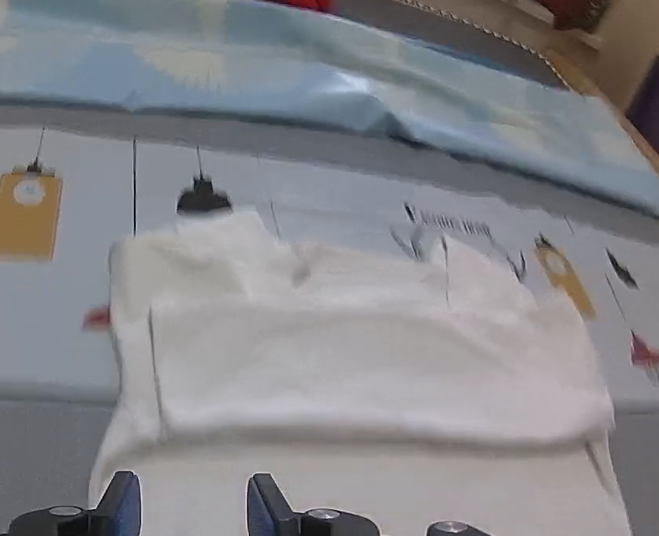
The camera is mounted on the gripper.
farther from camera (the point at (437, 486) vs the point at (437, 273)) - The point at (437, 273)
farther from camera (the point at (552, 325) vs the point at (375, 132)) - The point at (375, 132)
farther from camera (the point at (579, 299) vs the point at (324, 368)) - The point at (579, 299)
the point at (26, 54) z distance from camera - 60.5 cm
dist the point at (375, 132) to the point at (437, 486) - 49.1 cm
